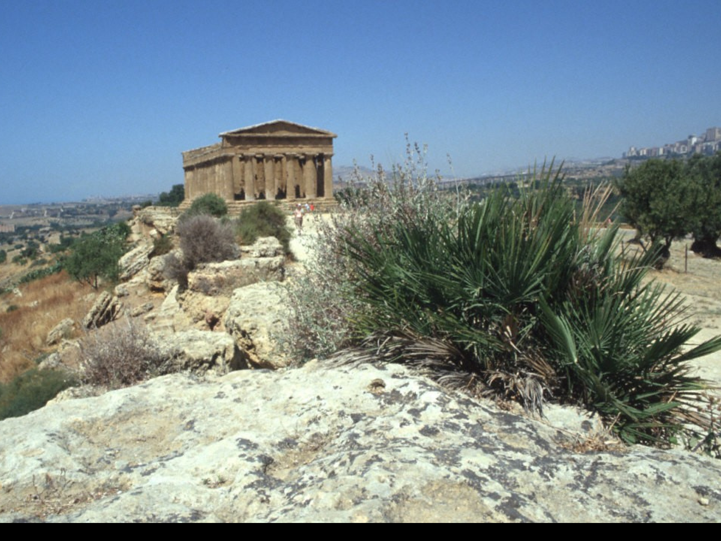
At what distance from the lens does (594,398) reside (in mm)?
2824

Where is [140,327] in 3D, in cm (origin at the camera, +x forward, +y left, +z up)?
(565, 239, -61)

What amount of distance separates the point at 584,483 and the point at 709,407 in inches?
65.6

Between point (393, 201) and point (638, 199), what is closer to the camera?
point (393, 201)

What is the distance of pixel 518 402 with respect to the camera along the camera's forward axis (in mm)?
2866

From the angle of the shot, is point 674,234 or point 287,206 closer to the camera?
point 674,234

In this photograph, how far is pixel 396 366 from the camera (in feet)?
10.5

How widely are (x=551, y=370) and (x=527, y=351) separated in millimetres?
192

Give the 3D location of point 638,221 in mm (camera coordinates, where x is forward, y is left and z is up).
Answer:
(23906, -12826, 2249)

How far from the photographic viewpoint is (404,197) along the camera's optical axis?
4522 millimetres

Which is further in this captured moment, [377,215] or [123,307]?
[123,307]

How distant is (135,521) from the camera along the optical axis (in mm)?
1733

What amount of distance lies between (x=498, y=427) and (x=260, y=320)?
12.5 ft

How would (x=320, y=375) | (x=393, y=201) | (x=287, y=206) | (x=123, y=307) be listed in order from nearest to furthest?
(x=320, y=375) < (x=393, y=201) < (x=123, y=307) < (x=287, y=206)

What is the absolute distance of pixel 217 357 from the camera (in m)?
5.83

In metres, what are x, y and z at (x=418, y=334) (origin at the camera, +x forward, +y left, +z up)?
(3.41, -0.38, -0.42)

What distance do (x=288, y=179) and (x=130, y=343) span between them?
1296 inches

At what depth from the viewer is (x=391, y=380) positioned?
2.98 meters

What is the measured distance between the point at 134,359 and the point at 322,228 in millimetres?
2159

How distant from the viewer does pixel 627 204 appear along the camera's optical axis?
24750 millimetres

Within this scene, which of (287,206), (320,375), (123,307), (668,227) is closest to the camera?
(320,375)

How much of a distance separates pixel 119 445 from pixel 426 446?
1.56 meters

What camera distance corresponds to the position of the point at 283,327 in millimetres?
4811
